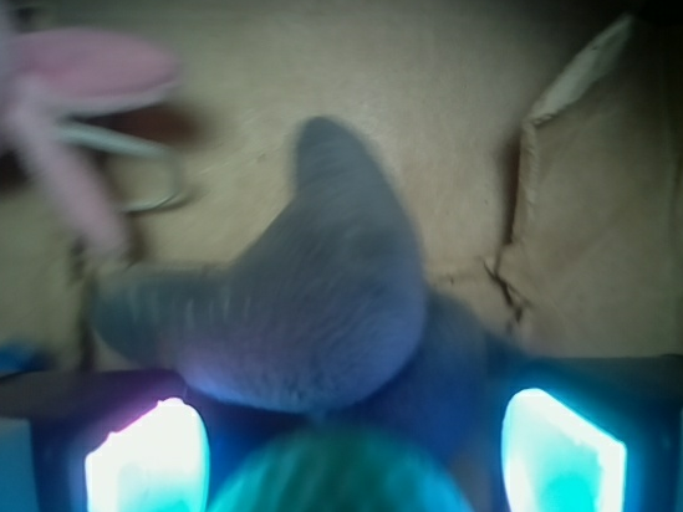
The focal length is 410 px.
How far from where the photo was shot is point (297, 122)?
9.9 cm

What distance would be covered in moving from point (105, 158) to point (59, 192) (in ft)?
0.055

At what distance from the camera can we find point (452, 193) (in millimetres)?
104

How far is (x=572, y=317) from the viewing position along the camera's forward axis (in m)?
0.107

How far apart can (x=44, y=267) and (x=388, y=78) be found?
0.093m

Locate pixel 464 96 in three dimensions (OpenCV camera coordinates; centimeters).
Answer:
(3.2, -4.2, 10.6)

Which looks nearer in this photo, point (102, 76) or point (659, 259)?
point (102, 76)

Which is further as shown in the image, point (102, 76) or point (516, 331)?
point (516, 331)

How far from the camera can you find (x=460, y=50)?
10.6cm

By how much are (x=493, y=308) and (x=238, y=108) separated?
0.262 ft

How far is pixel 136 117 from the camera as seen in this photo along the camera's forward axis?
9.3 cm

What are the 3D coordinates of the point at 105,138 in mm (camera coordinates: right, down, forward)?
(-50, -25, 84)

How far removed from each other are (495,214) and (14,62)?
109 millimetres

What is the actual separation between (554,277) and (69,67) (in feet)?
0.392

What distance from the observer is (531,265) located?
105 mm

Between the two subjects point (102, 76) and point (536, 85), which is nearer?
point (102, 76)

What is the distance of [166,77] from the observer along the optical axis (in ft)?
0.251

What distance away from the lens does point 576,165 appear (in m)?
0.106

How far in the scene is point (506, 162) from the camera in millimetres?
106

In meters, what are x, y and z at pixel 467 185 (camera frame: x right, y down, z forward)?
(0.032, -0.018, 0.104)
